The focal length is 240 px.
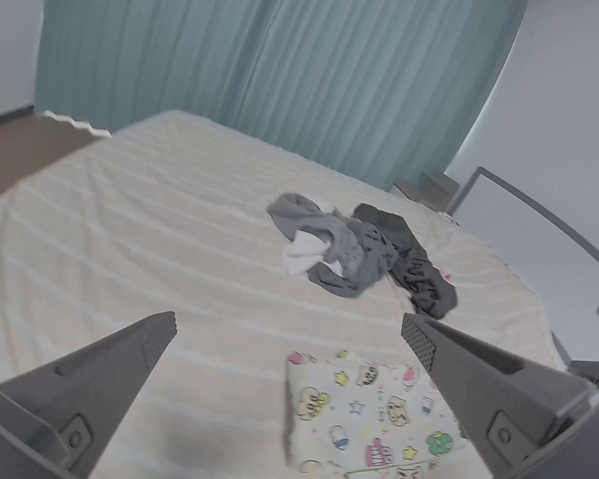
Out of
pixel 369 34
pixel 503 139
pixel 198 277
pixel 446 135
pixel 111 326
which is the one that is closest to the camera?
pixel 111 326

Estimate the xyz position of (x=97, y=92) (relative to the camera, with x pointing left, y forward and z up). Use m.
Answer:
(1.410, 1.143, 0.969)

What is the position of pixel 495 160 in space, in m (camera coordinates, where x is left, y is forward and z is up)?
(-1.391, 1.365, 0.503)

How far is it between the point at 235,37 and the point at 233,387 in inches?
62.74

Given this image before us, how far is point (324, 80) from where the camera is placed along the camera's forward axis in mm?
1296

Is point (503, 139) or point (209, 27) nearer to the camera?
point (209, 27)

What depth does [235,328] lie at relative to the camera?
0.387 m

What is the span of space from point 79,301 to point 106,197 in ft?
0.915

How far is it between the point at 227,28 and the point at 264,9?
24.3 centimetres

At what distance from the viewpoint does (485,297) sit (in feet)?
2.717

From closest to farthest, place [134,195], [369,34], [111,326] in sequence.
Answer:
[111,326]
[134,195]
[369,34]

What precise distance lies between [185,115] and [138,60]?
2.085ft

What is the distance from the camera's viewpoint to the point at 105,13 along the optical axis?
2.656ft

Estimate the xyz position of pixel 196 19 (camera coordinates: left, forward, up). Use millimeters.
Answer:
(604, 976, 1263)

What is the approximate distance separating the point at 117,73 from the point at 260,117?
1.044 meters

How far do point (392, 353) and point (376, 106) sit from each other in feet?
4.943

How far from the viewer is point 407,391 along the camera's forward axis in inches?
14.40

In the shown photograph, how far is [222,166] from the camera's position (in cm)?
81.2

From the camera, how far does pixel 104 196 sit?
44.7 cm

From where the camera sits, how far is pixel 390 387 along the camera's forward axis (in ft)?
1.184

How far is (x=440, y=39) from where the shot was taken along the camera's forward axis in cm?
115.3

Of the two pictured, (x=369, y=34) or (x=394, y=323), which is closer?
(x=394, y=323)

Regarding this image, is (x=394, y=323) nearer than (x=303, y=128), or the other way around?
(x=394, y=323)
